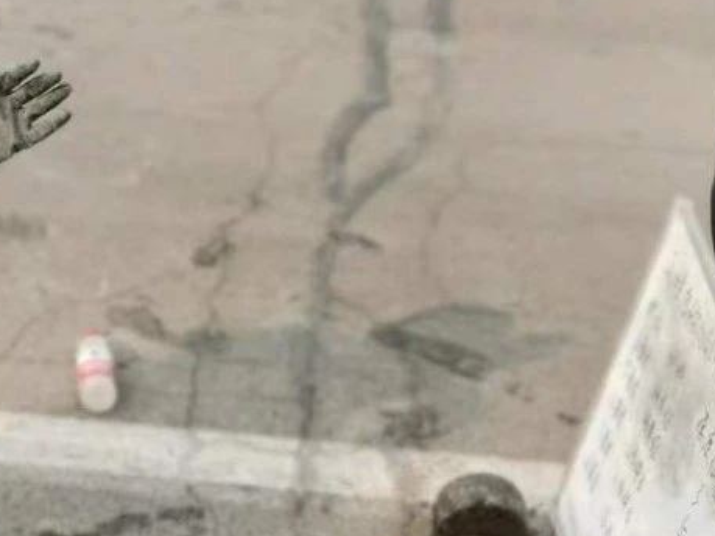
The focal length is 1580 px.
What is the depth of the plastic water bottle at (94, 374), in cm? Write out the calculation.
Endpoints: (93, 333), (98, 415)
Actual size ≈ 17.4 cm
Size in the image = √((98 − 93)² + (415 − 333)²) = 82 px
Distance = focal length × actual size / size in the image = 1580 × 17.4 / 82 = 335.3 cm
